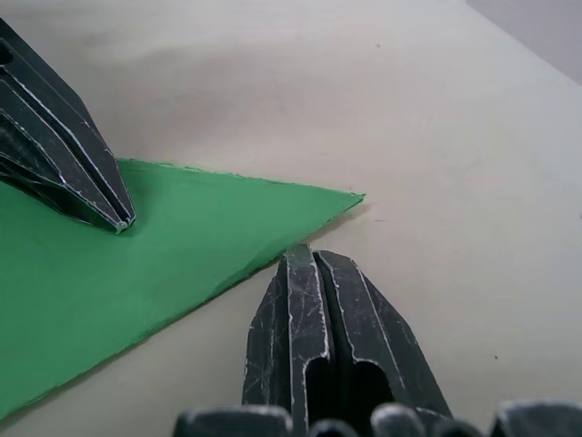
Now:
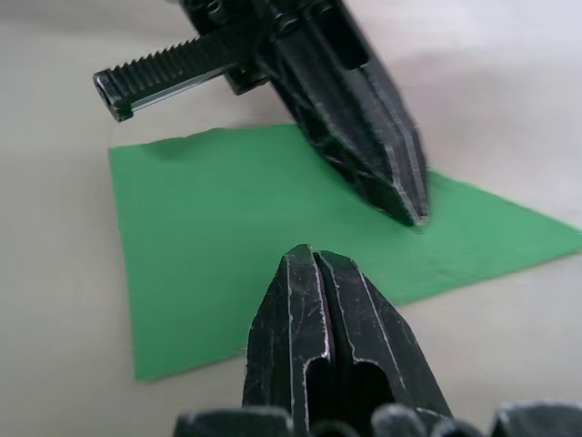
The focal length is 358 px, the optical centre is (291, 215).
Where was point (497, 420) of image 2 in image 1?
on the gripper
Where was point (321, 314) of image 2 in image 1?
on the gripper
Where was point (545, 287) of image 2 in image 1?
hidden
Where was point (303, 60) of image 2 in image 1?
out of view
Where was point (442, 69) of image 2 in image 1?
[228, 69]
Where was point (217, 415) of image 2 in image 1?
on the gripper
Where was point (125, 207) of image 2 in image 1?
out of view
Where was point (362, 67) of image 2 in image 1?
moved
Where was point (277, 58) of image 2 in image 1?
out of view
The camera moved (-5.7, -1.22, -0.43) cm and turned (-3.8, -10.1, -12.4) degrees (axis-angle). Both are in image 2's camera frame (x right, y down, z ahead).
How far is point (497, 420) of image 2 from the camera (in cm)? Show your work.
In image 1: it moves with the camera, so can't triangulate
Estimated depth ≈ 4.3 cm
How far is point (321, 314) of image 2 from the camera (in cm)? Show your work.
In image 1: it moves with the camera, so can't triangulate
Estimated depth ≈ 6.5 cm
